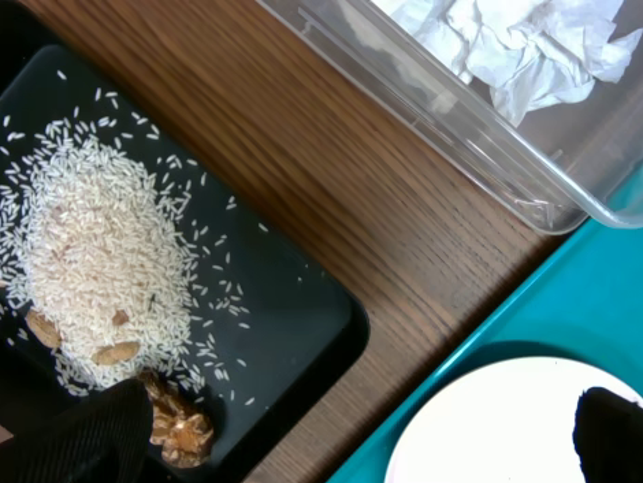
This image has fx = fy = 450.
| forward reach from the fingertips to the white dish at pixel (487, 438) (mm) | 137 |
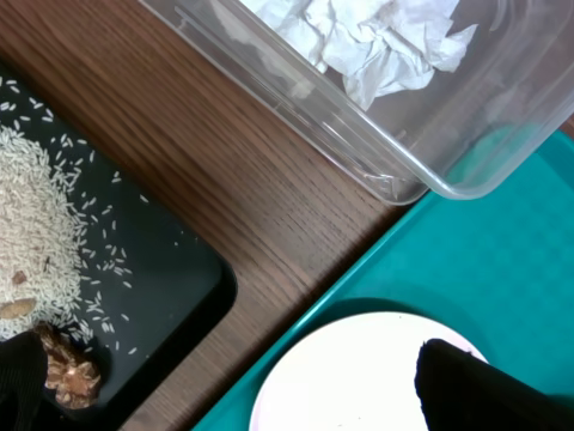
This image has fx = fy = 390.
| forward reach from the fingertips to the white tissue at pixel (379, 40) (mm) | 182 |
